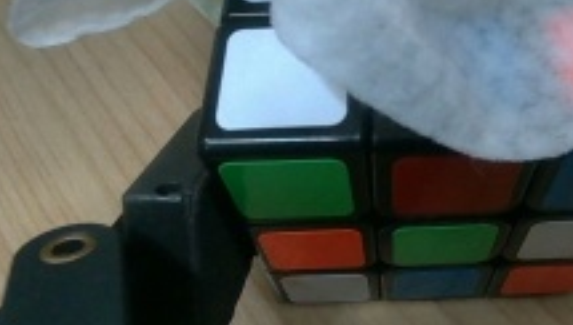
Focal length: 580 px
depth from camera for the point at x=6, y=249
approximately 12.6 cm
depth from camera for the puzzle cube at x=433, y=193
approximately 6.3 cm
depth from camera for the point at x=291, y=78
approximately 6.0 cm
